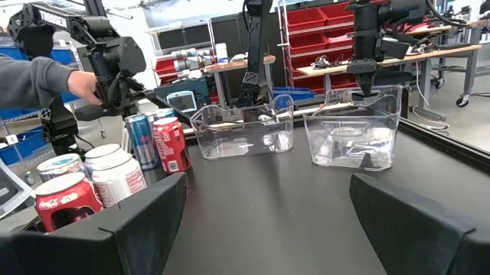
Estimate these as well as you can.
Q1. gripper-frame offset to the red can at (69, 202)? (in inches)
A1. Go 8.8in to the left, 4.7in down and 6.1in forward.

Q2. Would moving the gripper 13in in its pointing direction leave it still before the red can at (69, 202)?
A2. Nope

